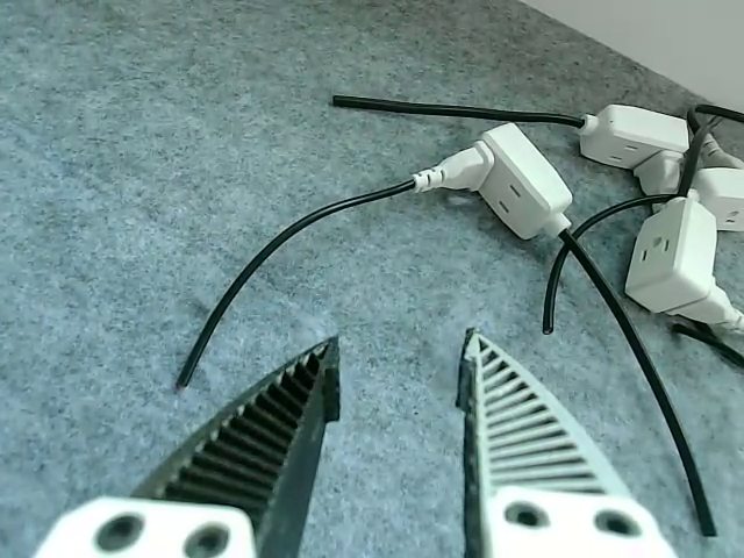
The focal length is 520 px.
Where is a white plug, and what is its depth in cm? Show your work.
Pixel: (623, 136)
Edges: (580, 130), (687, 146)
Size in the image = sqrt((687 - 580)^2 + (146 - 130)^2) = 108 px
Physical size: about 5.4 cm
Depth = focal length * physical size / size in the image = 520 * 5.4 / 108 = 26.0 cm
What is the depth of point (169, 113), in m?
0.240
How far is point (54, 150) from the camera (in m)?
0.216
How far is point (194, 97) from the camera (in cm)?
24.8
